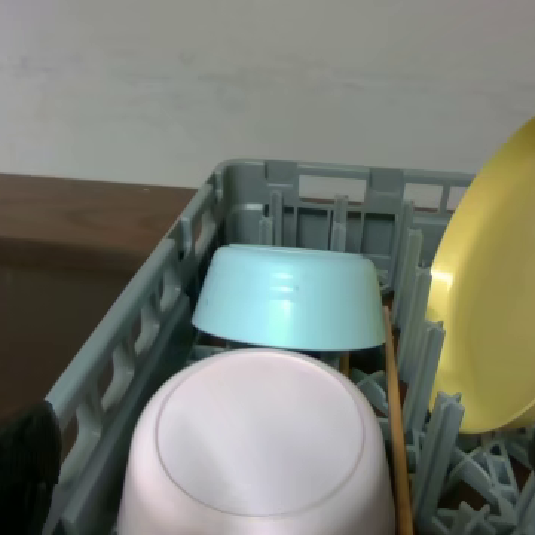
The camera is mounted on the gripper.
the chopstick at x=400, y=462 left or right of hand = right
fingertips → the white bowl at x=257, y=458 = 8.8 cm
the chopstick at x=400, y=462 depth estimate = 26.1 cm
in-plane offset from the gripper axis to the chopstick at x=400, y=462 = 6.0 cm right / 13.5 cm down
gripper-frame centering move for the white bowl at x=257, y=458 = 1.1 cm left / 6.5 cm down
